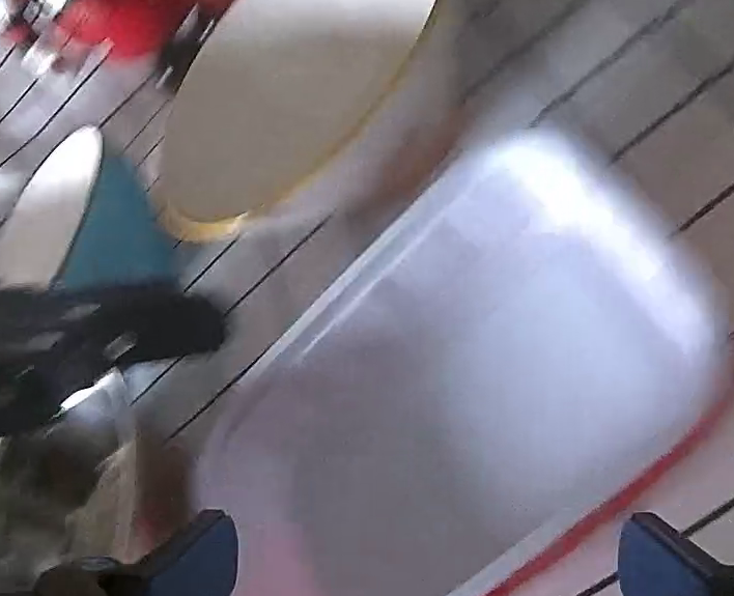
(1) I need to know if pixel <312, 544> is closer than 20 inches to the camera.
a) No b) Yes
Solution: b)
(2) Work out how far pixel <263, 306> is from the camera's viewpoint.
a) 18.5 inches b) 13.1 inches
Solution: b)
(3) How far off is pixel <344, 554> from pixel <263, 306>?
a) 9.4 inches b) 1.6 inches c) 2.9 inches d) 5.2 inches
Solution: d)
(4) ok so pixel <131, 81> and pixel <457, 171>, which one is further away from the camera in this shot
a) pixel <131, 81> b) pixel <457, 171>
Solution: a)
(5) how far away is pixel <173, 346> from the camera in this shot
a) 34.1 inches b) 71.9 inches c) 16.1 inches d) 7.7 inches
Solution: d)
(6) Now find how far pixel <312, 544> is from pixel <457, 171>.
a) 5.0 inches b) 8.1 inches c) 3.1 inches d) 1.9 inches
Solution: a)
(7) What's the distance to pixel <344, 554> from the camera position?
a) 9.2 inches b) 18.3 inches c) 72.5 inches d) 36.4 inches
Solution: a)
